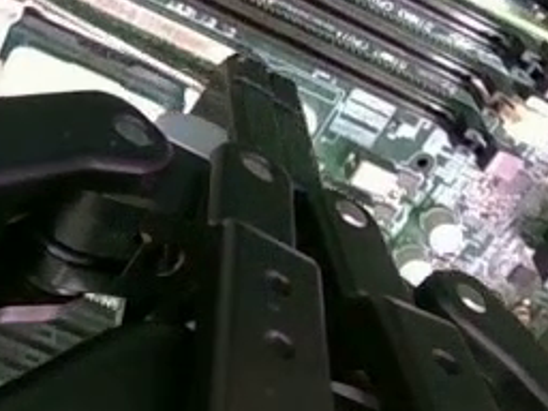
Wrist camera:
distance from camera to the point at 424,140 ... 8.0 inches
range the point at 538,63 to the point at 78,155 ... 4.5 inches
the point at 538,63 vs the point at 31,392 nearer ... the point at 31,392
